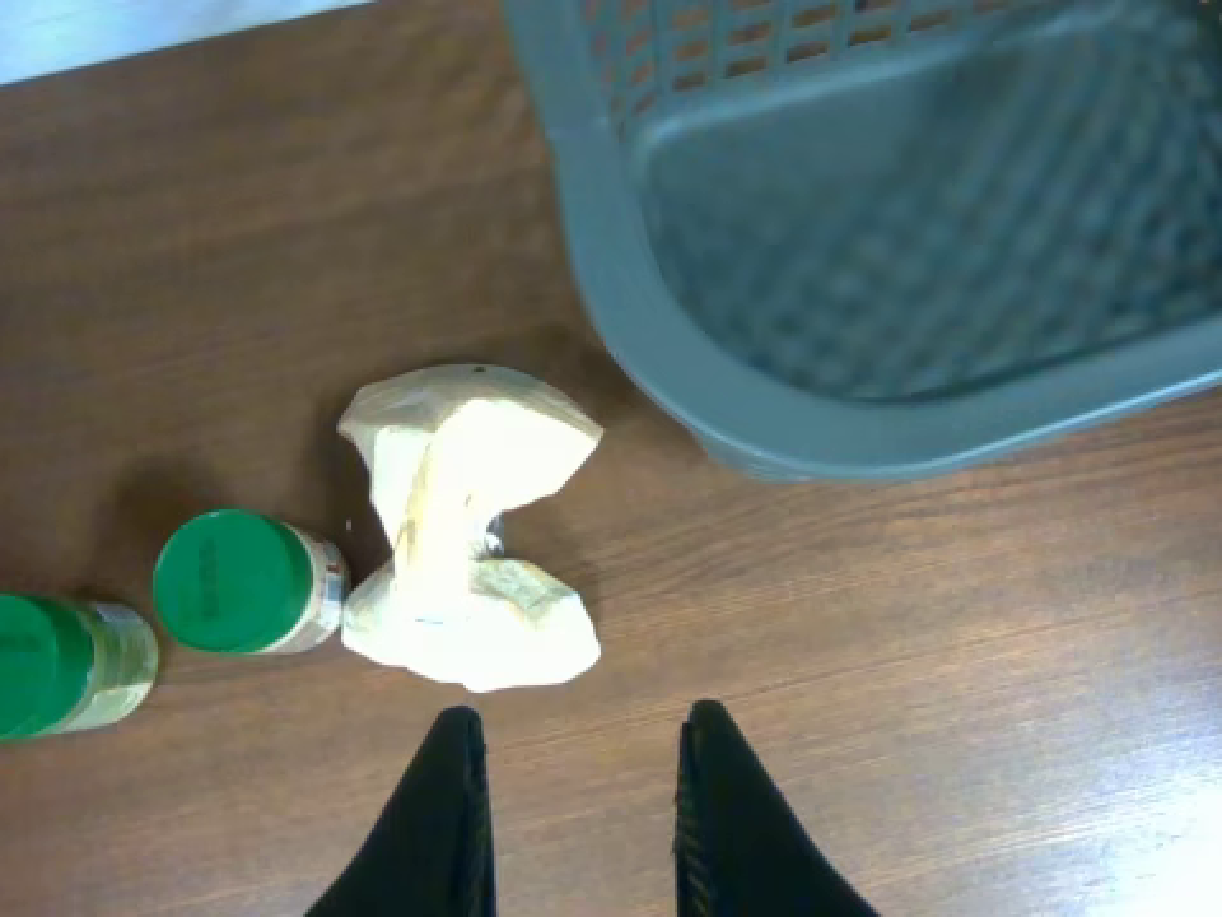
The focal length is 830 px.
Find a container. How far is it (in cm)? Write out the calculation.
Pixel: (34, 663)
Edge pixels: (36, 597), (36, 734)
Span in the image = 734 - 597 = 137 px
True span ≈ 6.2 cm
Depth = focal length · true span / span in the image = 830 · 6.2 / 137 = 37.6 cm
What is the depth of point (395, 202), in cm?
51.1
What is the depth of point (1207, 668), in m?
0.43
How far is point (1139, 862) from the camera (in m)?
0.41
